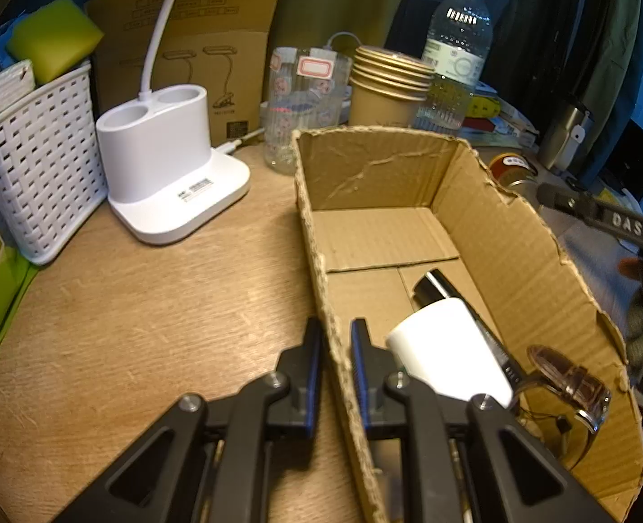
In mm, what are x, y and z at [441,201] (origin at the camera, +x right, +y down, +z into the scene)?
(93, -46, 198)

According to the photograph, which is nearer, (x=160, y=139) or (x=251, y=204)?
(x=160, y=139)

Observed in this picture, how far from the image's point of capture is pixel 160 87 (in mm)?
173

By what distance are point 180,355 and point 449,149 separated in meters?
0.214

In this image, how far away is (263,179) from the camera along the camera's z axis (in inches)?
8.64

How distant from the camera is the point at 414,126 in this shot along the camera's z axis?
250 mm

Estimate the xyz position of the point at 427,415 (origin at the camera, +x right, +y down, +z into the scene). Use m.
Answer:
(0.028, 0.041, 0.061)

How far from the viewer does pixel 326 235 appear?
0.182 meters

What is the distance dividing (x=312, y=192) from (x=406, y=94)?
0.118m

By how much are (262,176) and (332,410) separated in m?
0.184

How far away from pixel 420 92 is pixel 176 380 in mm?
264

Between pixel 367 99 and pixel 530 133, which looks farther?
pixel 530 133

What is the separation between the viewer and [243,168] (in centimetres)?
20.5

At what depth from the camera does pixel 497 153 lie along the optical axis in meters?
0.365

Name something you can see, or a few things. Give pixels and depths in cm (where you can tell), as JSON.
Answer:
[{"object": "black-capped tube", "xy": [438, 285], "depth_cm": 14.3}, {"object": "brown-strapped watch", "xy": [568, 381]}, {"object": "basket", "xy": [37, 165]}, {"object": "open cardboard box", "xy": [506, 237], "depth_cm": 14.2}]

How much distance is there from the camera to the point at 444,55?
182mm

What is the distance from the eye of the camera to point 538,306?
11.9 cm

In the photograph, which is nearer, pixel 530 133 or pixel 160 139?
pixel 160 139
